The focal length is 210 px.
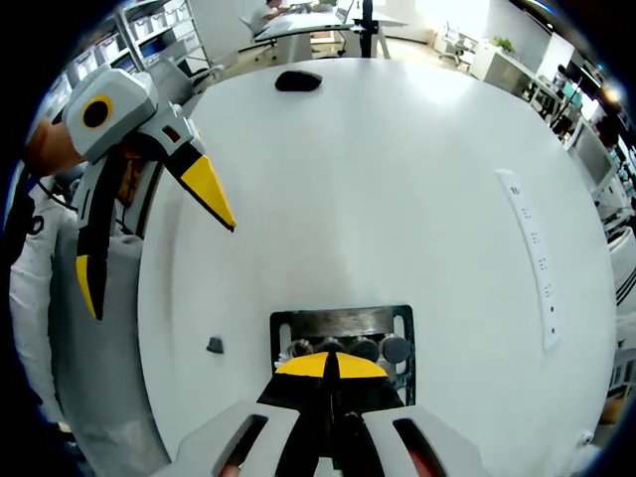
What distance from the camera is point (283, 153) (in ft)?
0.868

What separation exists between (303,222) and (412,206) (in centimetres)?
12.9

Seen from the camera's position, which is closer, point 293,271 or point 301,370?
point 301,370

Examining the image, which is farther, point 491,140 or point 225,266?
point 491,140

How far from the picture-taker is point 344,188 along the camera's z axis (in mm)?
241

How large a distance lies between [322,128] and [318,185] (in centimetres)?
11.2

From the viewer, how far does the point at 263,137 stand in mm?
279

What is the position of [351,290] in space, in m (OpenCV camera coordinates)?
(0.024, 0.036, 0.204)

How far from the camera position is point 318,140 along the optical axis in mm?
270

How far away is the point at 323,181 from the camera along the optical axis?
24.6cm

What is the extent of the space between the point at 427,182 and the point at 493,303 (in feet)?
0.574

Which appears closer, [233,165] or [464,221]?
[464,221]

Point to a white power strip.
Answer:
(538,258)

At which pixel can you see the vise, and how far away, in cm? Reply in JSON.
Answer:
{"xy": [343, 323], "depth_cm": 15.2}

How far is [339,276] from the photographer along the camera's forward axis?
209 mm

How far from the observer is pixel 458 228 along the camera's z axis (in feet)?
0.724

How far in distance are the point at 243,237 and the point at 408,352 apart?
0.659 feet

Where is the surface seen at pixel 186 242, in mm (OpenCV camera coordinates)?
(-181, -14, 228)

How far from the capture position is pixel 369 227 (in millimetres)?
224
